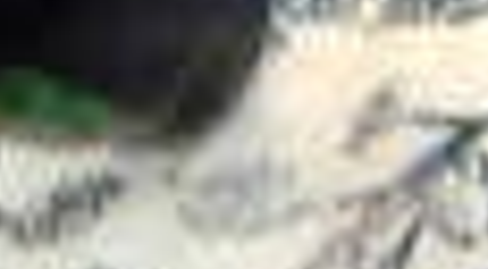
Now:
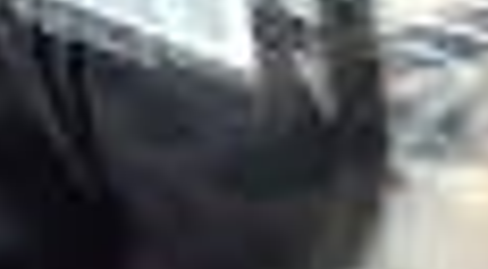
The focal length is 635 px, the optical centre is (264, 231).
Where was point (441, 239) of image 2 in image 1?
[302, 90]
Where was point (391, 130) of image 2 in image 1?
out of view
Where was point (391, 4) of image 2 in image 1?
out of view
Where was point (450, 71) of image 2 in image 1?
out of view
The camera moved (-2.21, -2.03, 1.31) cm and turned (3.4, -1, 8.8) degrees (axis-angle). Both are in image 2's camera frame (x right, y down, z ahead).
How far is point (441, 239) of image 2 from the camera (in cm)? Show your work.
In image 1: (302, 90)
Lens distortion: small
Without the rotation = (302, 90) rotated by (-3.4, 1, -8.8) degrees = (294, 124)
Parallax in x = 294 - 441 = -147 px
Pixels from centre = 294 - 264 = 30 px
Depth = (focal length · move right - pixels from centre · move ahead) / parallax = (635 · (-2.21) - 30 · 1.31) / (-147) = (-1403.35 - 39.3) / (-147) = -1442.65 / (-147) = 9.8 cm
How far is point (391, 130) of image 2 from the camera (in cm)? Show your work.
In image 1: out of view, so can't triangulate
Estimated depth ≈ 10.4 cm
